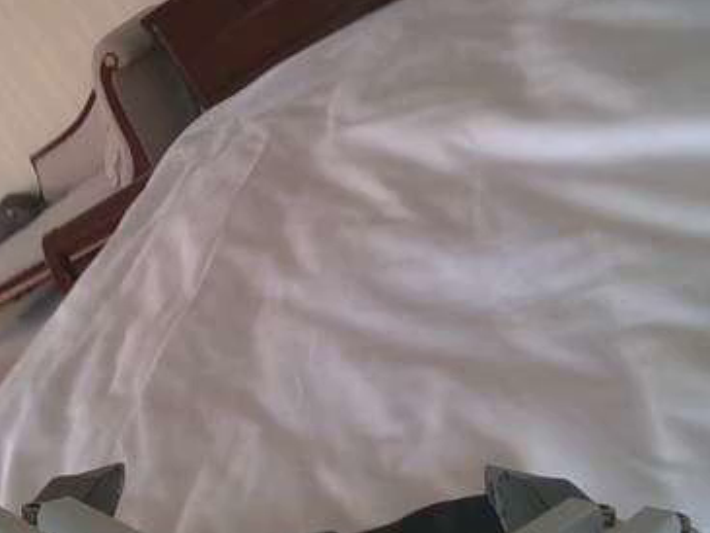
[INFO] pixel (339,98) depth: 110.6 centimetres.
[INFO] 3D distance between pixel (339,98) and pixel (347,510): 78.5 centimetres.
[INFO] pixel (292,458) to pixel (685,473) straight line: 23.8 centimetres.
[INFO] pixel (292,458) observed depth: 48.3 centimetres.
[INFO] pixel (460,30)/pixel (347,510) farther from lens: Pixel (460,30).
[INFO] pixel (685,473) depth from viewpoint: 32.7 centimetres.
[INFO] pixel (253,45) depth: 311.3 centimetres.
